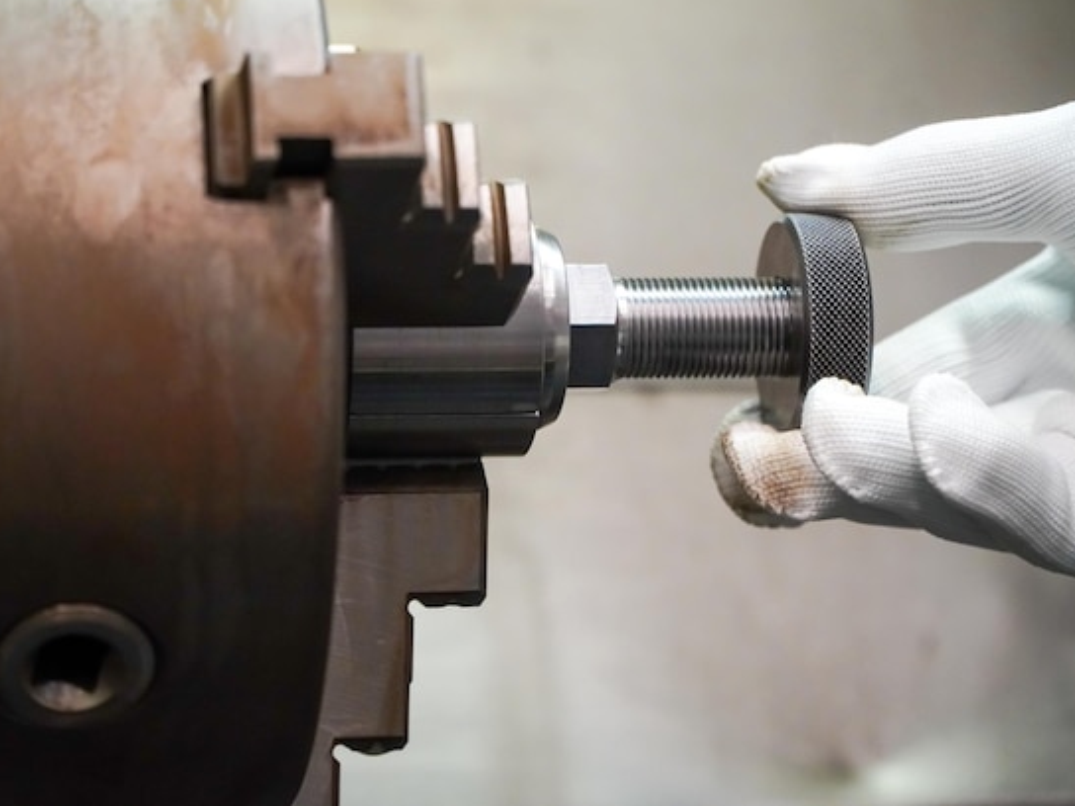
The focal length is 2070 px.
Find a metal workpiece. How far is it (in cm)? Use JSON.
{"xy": [617, 344], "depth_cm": 50.7}
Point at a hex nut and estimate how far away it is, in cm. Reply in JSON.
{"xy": [591, 326], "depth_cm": 49.5}
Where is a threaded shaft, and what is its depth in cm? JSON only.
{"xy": [708, 326], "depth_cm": 51.6}
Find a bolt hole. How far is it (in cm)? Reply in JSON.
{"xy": [72, 666], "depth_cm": 40.6}
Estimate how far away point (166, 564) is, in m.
0.393
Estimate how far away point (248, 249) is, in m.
0.387
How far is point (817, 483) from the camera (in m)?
0.521
